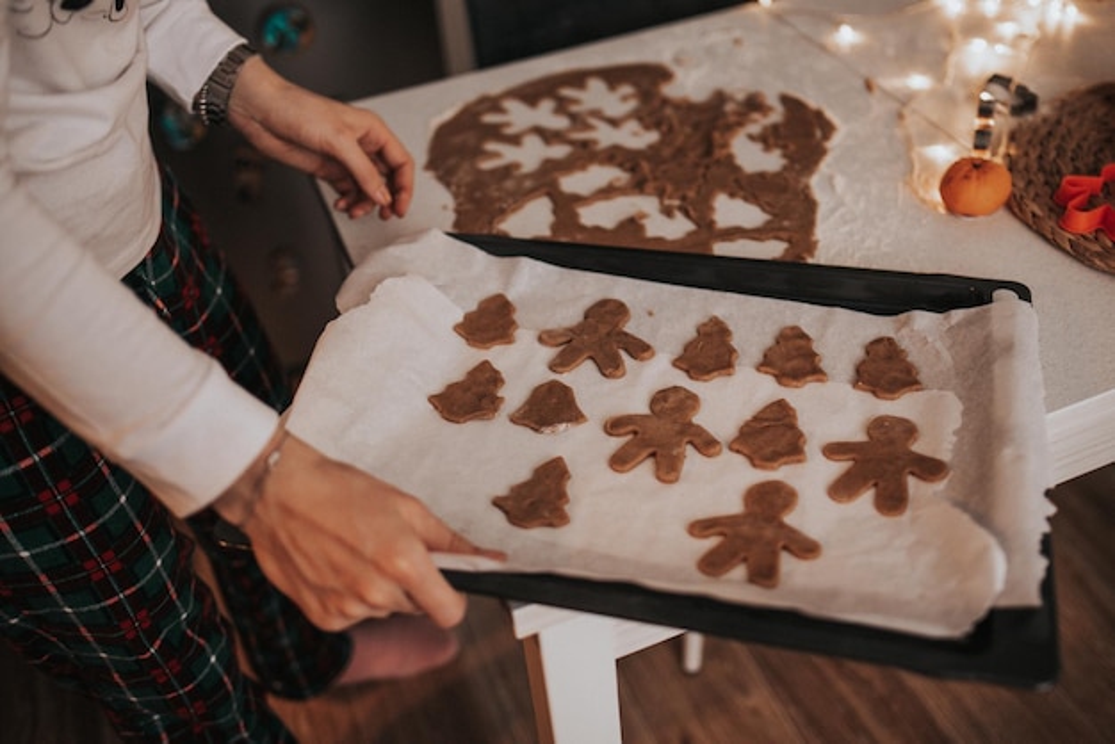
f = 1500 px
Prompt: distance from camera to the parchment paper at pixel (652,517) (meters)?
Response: 0.831 m

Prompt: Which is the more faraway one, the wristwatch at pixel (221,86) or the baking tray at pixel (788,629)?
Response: The wristwatch

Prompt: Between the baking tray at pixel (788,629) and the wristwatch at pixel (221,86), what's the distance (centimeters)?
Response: 57.6 cm

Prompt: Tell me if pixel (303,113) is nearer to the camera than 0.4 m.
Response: No

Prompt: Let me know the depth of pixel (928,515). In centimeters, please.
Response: 81.0 cm

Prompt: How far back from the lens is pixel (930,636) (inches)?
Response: 29.4 in

